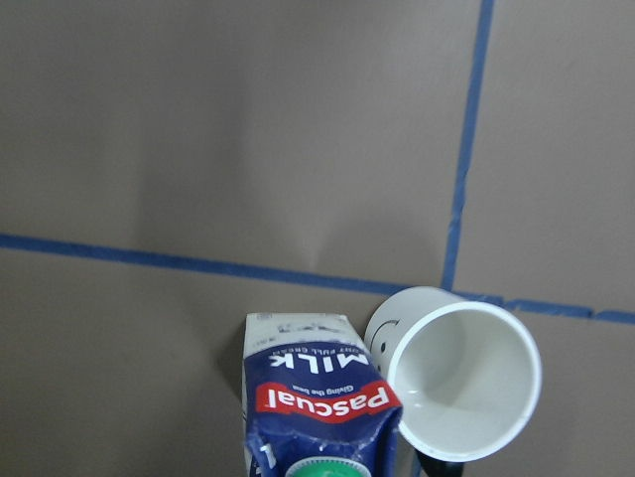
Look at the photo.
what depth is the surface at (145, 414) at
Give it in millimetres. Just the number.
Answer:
359
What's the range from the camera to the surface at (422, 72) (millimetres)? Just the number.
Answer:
386
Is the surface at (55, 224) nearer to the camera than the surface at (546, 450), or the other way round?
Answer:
surface at (55, 224)
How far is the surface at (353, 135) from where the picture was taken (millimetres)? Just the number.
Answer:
379
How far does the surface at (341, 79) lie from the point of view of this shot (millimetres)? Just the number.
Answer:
376
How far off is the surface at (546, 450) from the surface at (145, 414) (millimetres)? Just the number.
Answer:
345
